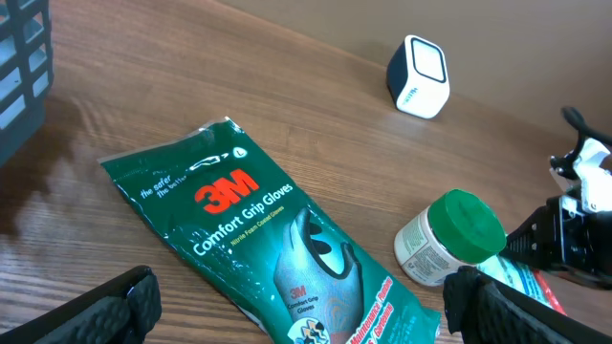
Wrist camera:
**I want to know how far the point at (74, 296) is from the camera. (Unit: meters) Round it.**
0.20 m.

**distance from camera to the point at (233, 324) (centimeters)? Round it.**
22 cm.

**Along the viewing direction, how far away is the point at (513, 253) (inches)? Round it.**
13 in.

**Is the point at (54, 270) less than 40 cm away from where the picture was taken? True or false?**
True.

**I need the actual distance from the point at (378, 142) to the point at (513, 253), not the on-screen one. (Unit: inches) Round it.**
8 in.

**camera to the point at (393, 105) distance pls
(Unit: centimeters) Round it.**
55 cm.

